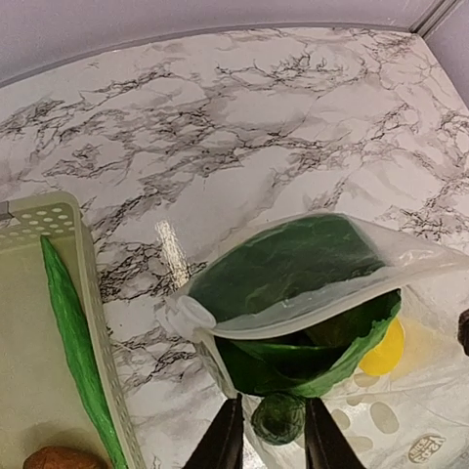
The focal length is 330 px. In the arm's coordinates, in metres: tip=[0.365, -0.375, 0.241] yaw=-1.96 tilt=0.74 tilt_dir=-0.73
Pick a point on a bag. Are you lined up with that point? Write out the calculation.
Bag: at (282, 317)
Where the gripper would land if it went straight down: (207, 354)
Offset right in the picture ≈ 0.005 m
Offset up in the picture ≈ 0.031 m
Picture right, in the arm's axes = (cos(yaw), sin(yaw)) = (cos(-1.96), sin(-1.96)) = (-0.379, -0.925)
Picture up, in the arm's axes = (-sin(yaw), cos(yaw)) = (0.925, -0.379)
Move = offset right × picture right + offset up × picture up = 0.005 × (-0.379, -0.925) + 0.031 × (0.925, -0.379) = (0.027, -0.016) m
Goal = tip + move = (0.365, -0.375) + (0.027, -0.016) = (0.392, -0.391) m
Length of the move = √(0.027² + (-0.016)²) = 0.031 m
Lined up (within 0.02 m)? 0.031 ≥ 0.02, so no
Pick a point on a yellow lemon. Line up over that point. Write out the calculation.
Yellow lemon: at (383, 357)
Where the gripper would land if it went straight down: (207, 354)
Offset right in the picture ≈ 0.159 m
Offset up in the picture ≈ -0.006 m
Picture right, in the arm's axes = (cos(yaw), sin(yaw)) = (cos(-1.96), sin(-1.96)) = (-0.379, -0.925)
Picture up, in the arm's axes = (-sin(yaw), cos(yaw)) = (0.925, -0.379)
Move = offset right × picture right + offset up × picture up = 0.159 × (-0.379, -0.925) + (-0.006) × (0.925, -0.379) = (-0.066, -0.145) m
Goal = tip + move = (0.365, -0.375) + (-0.066, -0.145) = (0.299, -0.520) m
Length of the move = √((-0.066)² + (-0.145)²) = 0.159 m
Lined up to begin with (within 0.02 m)? 0.159 ≥ 0.02, so no
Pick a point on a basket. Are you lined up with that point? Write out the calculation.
Basket: at (16, 400)
Where the gripper would land if it went straight down: (207, 354)
Offset right in the picture ≈ -0.204 m
Offset up in the picture ≈ -0.062 m
Picture right, in the arm's axes = (cos(yaw), sin(yaw)) = (cos(-1.96), sin(-1.96)) = (-0.379, -0.925)
Picture up, in the arm's axes = (-sin(yaw), cos(yaw)) = (0.925, -0.379)
Move = offset right × picture right + offset up × picture up = -0.204 × (-0.379, -0.925) + (-0.062) × (0.925, -0.379) = (0.020, 0.212) m
Goal = tip + move = (0.365, -0.375) + (0.020, 0.212) = (0.385, -0.163) m
Length of the move = √(0.020² + 0.212²) = 0.213 m
Lined up (within 0.02 m)? 0.213 ≥ 0.02, so no
